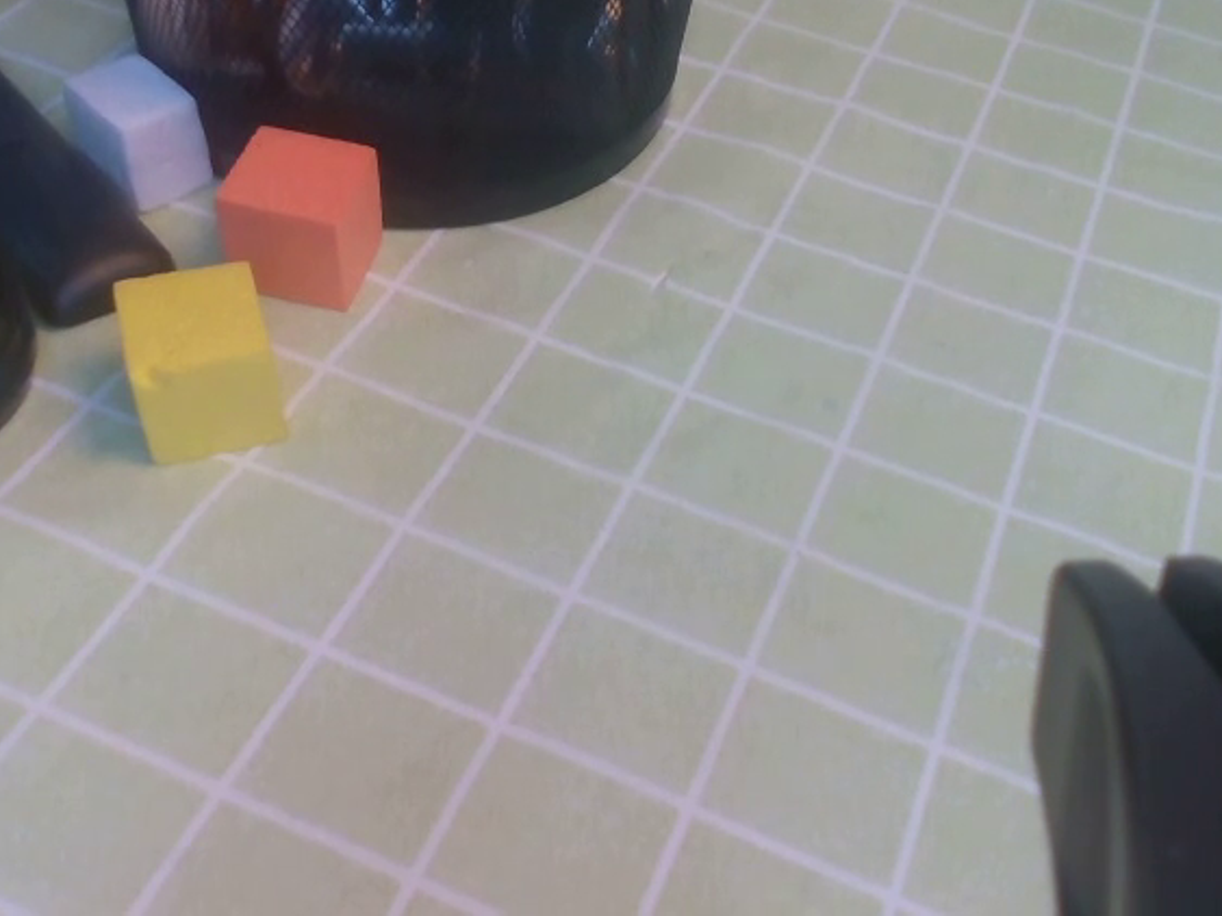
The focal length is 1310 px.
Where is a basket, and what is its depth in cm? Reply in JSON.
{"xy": [530, 113], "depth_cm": 42.3}
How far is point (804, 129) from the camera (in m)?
0.483
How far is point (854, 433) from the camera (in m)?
0.387
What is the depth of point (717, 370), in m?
0.400
